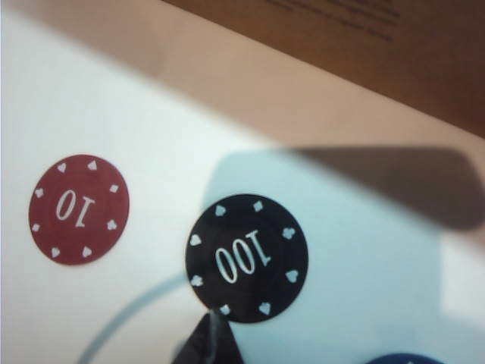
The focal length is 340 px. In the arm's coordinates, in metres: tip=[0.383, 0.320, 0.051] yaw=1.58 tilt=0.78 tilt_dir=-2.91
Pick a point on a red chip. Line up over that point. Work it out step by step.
Red chip: at (78, 208)
Spot straight below the gripper: (224, 309)
Gap right in the image ≈ -0.055 m
Gap up in the image ≈ 0.032 m
Image right, in the arm's axes = (cos(yaw), sin(yaw)) = (cos(1.58), sin(1.58)) = (-0.009, 1.000)
Image up, in the arm's axes = (-sin(yaw), cos(yaw)) = (-1.000, -0.009)
Move = gap right × image right + gap up × image up = -0.055 × (-0.009, 1.000) + 0.032 × (-1.000, -0.009) = (-0.032, -0.055) m
New position = tip + move = (0.383, 0.320) + (-0.032, -0.055) = (0.351, 0.265) m
Length of the move = √((-0.032)² + (-0.055)²) = 0.064 m
Lined up to begin with (within 0.02 m)? 0.064 ≥ 0.02, so no
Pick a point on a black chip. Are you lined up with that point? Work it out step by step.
Black chip: at (247, 258)
Spot straight below the gripper: (224, 309)
Gap right in the image ≈ 0.006 m
Gap up in the image ≈ 0.016 m
Image right, in the arm's axes = (cos(yaw), sin(yaw)) = (cos(1.58), sin(1.58)) = (-0.009, 1.000)
Image up, in the arm's axes = (-sin(yaw), cos(yaw)) = (-1.000, -0.009)
Move = gap right × image right + gap up × image up = 0.006 × (-0.009, 1.000) + 0.016 × (-1.000, -0.009) = (-0.016, 0.006) m
New position = tip + move = (0.383, 0.320) + (-0.016, 0.006) = (0.367, 0.326) m
Length of the move = √((-0.016)² + 0.006²) = 0.017 m
Lined up (within 0.02 m)? 0.017 < 0.02, so yes
